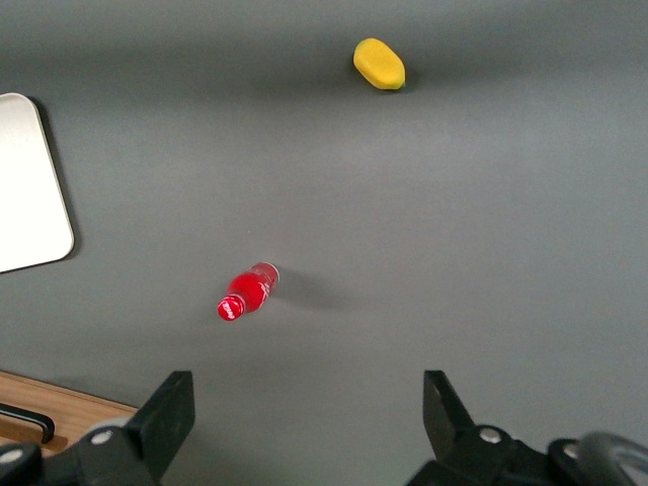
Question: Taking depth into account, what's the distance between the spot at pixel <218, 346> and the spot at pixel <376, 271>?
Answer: Around 28.2 centimeters, point to point.

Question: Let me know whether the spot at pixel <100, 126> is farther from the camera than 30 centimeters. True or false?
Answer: true

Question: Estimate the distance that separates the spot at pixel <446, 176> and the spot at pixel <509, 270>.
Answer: Around 17.6 centimeters.

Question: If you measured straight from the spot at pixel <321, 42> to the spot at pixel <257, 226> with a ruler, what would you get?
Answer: Just about 28.0 centimeters.

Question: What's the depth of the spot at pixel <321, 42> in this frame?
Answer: 56.6 centimeters.

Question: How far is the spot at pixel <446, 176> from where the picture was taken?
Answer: About 59.2 centimeters from the camera.

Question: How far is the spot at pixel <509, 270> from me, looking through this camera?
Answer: The spot at pixel <509, 270> sits about 61.4 centimeters away.

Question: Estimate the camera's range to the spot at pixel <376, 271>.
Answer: I'd say 61.9 centimeters.

